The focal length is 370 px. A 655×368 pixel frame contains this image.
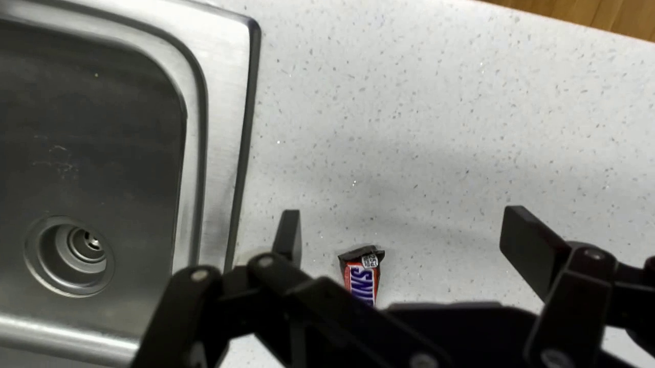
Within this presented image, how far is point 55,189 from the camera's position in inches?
17.36

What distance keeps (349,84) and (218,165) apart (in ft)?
0.383

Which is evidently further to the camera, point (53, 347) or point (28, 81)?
point (53, 347)

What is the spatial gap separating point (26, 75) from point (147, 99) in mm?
130

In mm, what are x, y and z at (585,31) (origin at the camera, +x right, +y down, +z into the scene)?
(172, -100, 253)

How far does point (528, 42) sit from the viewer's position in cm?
25.5

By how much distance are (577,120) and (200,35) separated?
275 millimetres

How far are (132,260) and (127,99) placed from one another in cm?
20.2

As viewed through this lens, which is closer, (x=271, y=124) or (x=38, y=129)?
(x=271, y=124)

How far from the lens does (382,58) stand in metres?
0.261

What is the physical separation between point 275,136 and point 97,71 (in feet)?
0.802

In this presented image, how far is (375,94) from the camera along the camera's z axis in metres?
0.269

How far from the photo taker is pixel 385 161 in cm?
28.5

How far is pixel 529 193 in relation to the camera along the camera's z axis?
29.0cm

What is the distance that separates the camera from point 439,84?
0.265 meters

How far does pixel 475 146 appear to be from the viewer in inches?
10.99

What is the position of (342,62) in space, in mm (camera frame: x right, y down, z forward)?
(8, -83, 262)

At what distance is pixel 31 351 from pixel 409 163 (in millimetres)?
542

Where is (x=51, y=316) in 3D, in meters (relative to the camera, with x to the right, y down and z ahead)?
(-0.369, 0.181, 0.493)

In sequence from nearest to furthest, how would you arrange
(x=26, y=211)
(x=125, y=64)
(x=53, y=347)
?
(x=125, y=64) < (x=26, y=211) < (x=53, y=347)

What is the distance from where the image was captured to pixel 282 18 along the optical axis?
10.01 inches

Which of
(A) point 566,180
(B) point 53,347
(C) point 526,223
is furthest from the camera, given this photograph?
(B) point 53,347

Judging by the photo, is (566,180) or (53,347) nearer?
(566,180)
